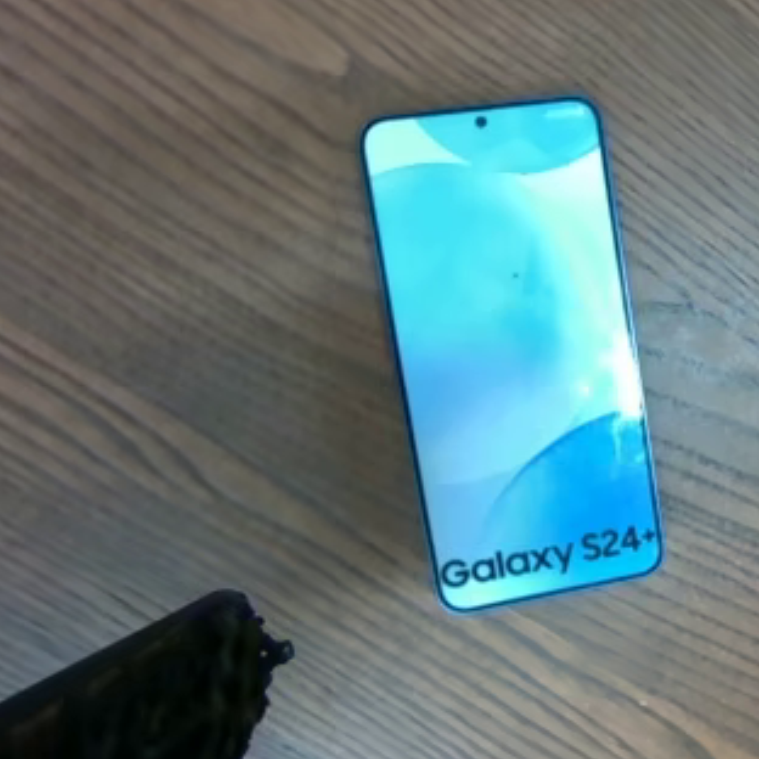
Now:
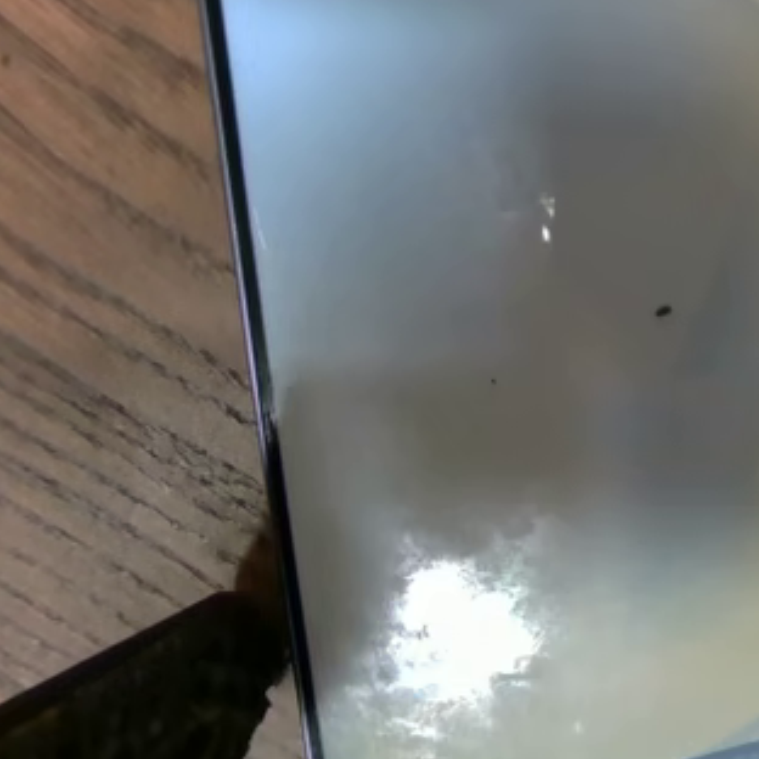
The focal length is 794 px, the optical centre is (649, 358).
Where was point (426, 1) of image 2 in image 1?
[429, 201]
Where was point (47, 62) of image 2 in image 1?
[306, 236]
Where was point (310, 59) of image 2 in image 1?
[394, 222]
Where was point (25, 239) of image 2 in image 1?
[295, 296]
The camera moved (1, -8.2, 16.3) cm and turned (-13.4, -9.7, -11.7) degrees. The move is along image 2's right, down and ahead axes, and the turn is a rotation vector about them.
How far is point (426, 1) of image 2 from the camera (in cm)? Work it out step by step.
Match in image 1: (429, 201)
Lens distortion: small
With the camera's turn undone = (429, 201) rotated by (13.4, 9.7, 11.7) degrees = (614, -28)
Shift in x = 614 - 426 = 188 px
Pixels from centre = 614 - 649 = -35 px
Depth = (focal length * move right - pixels from centre * move ahead) / shift = (794 * 1 - (-35) * 16.3) / 188 = (794 - (-570.5)) / 188 = 1364.5 / 188 = 7.3 cm
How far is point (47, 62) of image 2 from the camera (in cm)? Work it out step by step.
Match in image 1: (306, 236)
Lens distortion: too large to triangulate
Depth ~ 7.8 cm
